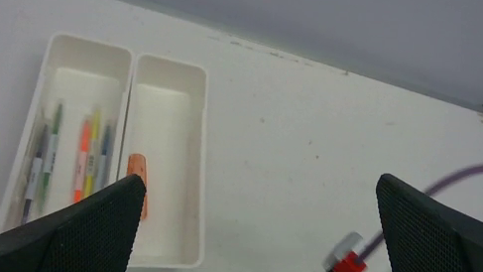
Sideways adjustment for the orange marker at (137, 164)? I need it in inches. A rough figure will do.

6 in to the left

How far does the TCP still need to travel forward to reach the level of the green marker at (51, 151)? I need it in inches. A rough figure will do.

8 in

Quick one: depth of the orange marker at (137, 164)? I need it in inches. A rough figure will do.

19 in

how much to nudge the hand left or right for the green marker at (51, 151)
I need it in inches. A rough figure will do.

10 in to the left

